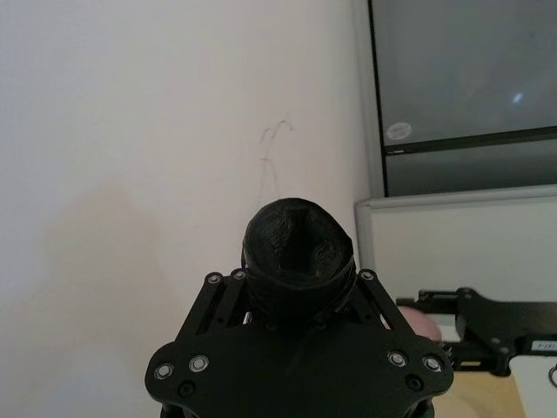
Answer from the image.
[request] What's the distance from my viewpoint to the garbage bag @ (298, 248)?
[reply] About 14.1 centimetres.
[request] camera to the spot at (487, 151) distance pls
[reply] About 119.9 centimetres.
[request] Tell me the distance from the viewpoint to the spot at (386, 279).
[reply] About 90.0 centimetres.
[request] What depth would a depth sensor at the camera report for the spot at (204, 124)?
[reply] About 26.7 centimetres.
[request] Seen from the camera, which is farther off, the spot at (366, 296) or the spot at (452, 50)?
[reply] The spot at (452, 50).
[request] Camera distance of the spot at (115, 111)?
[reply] About 18.8 centimetres.
